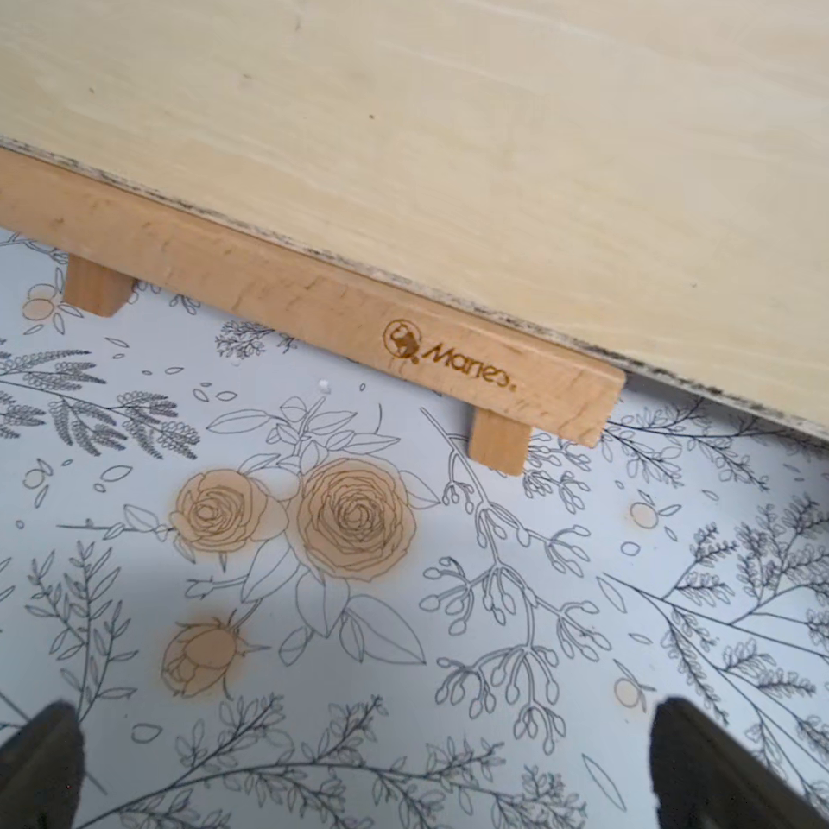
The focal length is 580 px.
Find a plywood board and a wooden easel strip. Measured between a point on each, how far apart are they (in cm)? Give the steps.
Plywood board: at (775, 136), depth ≈ 13.1 cm
Wooden easel strip: at (354, 316), depth ≈ 15.6 cm
Gap in the image plane ≈ 10.1 cm
Depth gap = 15.6 − 13.1 = 2.5 cm
Total distance = √(gap in the image plane² + depth gap²) = √(10.1² + 2.5²) = 10.4 cm
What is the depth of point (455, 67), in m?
0.141
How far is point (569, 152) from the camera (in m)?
0.143
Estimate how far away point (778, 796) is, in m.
0.069
